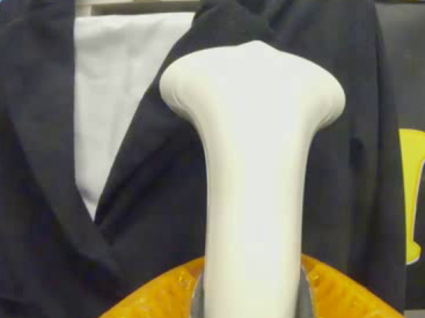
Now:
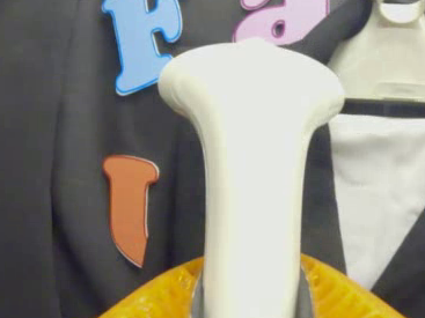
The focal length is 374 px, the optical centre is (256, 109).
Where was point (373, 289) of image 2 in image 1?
[105, 181]
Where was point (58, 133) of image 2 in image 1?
out of view
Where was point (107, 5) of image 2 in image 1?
out of view
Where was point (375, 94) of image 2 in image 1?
out of view
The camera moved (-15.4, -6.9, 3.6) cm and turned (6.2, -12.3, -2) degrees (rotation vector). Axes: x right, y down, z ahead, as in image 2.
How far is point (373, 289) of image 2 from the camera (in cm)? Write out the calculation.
Match in image 1: (105, 181)
Lens distortion: too large to triangulate
Depth ≈ 25.0 cm
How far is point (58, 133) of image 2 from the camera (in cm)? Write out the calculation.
Match in image 1: out of view, so can't triangulate
Depth ≈ 78.6 cm
